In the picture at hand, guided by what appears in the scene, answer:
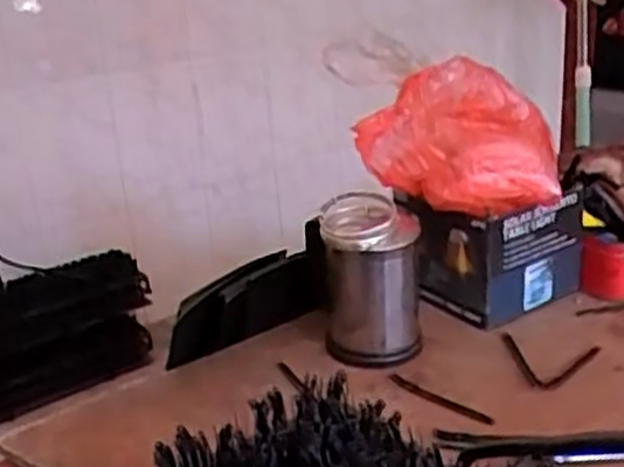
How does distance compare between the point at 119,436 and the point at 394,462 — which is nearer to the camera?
the point at 394,462

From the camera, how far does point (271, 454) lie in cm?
41.7

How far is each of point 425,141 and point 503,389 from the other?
224mm

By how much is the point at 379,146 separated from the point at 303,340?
0.185m

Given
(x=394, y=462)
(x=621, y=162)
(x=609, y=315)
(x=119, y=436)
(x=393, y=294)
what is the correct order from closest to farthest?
1. (x=394, y=462)
2. (x=119, y=436)
3. (x=393, y=294)
4. (x=609, y=315)
5. (x=621, y=162)

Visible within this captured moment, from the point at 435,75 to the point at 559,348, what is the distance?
25.8cm

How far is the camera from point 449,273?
30.23 inches

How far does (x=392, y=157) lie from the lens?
75.7cm

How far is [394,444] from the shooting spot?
428 millimetres

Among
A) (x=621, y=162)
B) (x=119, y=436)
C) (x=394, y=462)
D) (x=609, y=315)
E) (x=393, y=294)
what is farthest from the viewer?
(x=621, y=162)

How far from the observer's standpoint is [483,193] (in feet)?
2.435

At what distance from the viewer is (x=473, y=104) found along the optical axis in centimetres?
75.6

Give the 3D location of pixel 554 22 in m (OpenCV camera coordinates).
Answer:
(0.638, -0.555, 2.231)

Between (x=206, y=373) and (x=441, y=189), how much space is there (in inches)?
10.14

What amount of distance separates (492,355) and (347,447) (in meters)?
0.330

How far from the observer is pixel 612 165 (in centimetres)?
88.6

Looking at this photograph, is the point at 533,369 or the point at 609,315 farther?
the point at 609,315

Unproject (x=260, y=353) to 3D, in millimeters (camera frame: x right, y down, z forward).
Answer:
(-46, 106, 743)

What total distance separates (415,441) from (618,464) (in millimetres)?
226

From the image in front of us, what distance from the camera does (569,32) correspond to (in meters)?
2.175

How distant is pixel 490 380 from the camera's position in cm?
69.6

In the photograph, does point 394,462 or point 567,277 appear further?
point 567,277

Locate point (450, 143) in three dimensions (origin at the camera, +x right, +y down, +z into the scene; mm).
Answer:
(126, -82, 769)
